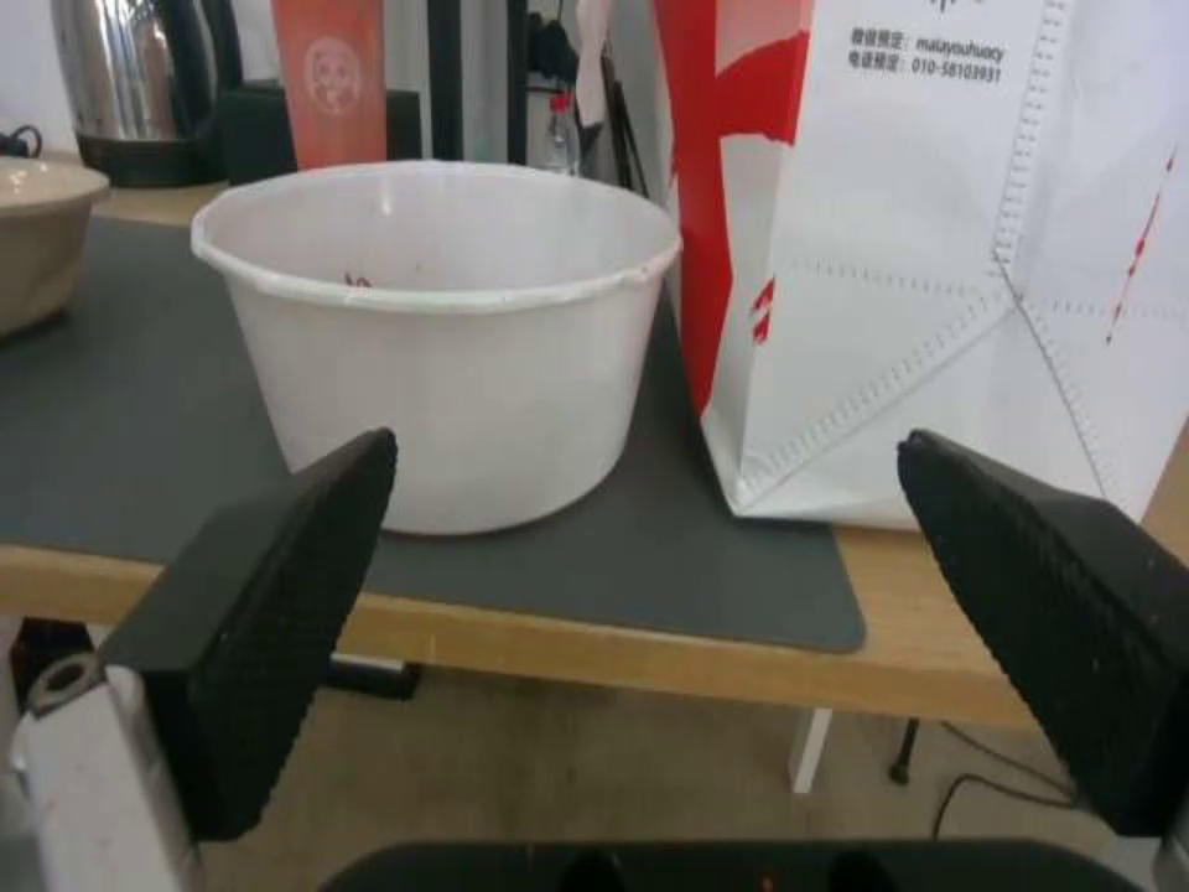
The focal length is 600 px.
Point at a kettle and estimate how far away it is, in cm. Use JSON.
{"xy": [146, 63], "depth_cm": 69.9}
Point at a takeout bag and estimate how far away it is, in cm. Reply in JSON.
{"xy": [930, 193], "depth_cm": 24.1}
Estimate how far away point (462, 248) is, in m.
0.413
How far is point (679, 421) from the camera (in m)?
0.371
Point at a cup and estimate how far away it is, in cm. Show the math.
Location: (332, 39)
Opposite edges: (284, 84), (382, 82)
Size in the image = √((382 − 284)² + (84 − 82)²) = 98 px
True size ≈ 6.8 cm
Distance from the camera = focal length × true size ÷ size in the image = 600 × 6.8 ÷ 98 = 41.6 cm
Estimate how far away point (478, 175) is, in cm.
40.9
